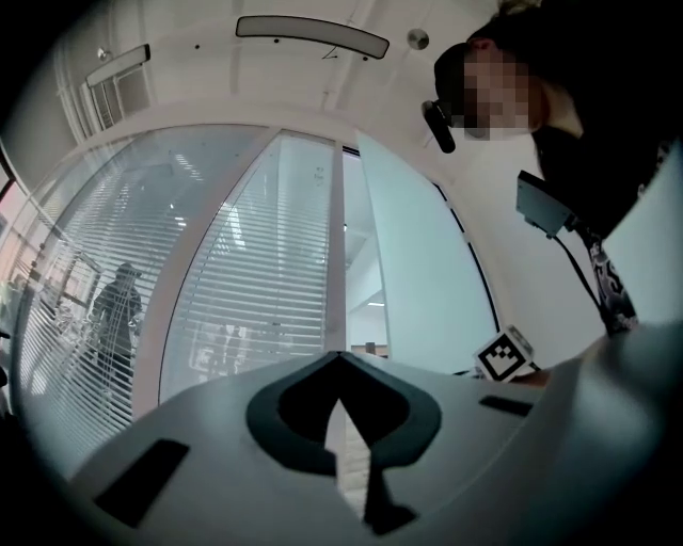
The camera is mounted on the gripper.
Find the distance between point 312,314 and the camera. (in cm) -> 40.7 cm
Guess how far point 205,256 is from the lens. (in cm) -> 37.3 cm
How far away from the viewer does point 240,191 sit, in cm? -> 51.5 cm
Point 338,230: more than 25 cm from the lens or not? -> Yes
